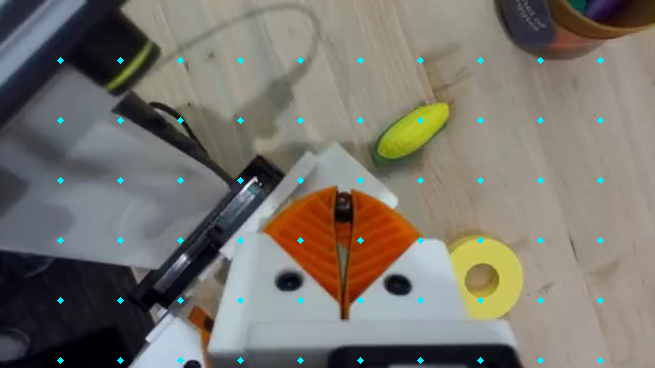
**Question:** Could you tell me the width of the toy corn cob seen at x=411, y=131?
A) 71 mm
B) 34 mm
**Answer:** B

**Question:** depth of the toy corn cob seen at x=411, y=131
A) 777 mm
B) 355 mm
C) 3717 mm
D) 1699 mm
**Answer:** B

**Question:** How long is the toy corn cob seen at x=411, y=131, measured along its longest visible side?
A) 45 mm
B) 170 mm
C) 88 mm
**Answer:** C

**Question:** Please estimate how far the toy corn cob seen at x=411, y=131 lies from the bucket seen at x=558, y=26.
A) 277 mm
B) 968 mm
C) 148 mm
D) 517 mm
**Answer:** C

